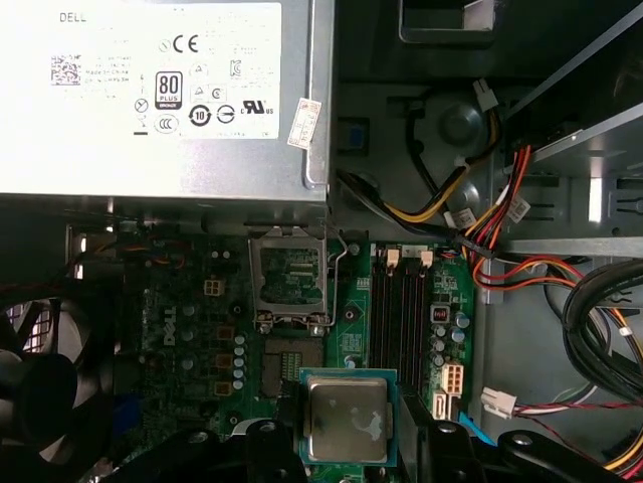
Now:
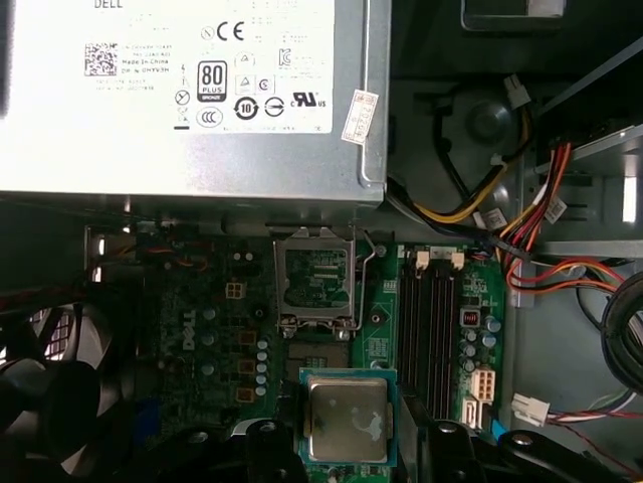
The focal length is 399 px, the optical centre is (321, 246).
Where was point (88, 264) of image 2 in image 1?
[68, 261]
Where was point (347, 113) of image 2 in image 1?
[292, 119]
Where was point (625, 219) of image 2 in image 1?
[591, 219]
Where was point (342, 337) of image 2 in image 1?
[316, 333]
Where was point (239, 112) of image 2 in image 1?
[193, 119]
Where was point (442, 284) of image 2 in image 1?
[413, 281]
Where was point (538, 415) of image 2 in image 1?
[505, 407]
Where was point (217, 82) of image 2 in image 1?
[173, 91]
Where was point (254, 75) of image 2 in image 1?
[207, 85]
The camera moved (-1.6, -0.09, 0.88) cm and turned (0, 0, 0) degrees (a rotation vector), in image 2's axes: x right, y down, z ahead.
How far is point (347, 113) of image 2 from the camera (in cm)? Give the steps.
In image 1: (292, 119)
Lens distortion: small
Without the rotation = (292, 119) rotated by (0, 0, 0) degrees = (292, 119)
Shift in x = 292 - 347 = -55 px
Pixels from centre = 292 - 321 = -29 px
Depth = (focal length · move right - pixels from centre · move ahead) / shift = (399 · (-1.6) - (-29) · 0.88) / (-55) = (-638.4 - (-25.52)) / (-55) = -612.88 / (-55) = 11.1 cm
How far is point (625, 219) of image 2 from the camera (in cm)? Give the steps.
In image 1: (591, 219)
Lens distortion: small
Without the rotation = (591, 219) rotated by (0, 0, 0) degrees = (591, 219)
Shift in x = 591 - 625 = -34 px
Pixels from centre = 591 - 321 = 270 px
Depth = (focal length · move right - pixels from centre · move ahead) / shift = (399 · (-1.6) - 270 · 0.88) / (-34) = (-638.4 - 237.6) / (-34) = -876 / (-34) = 25.8 cm
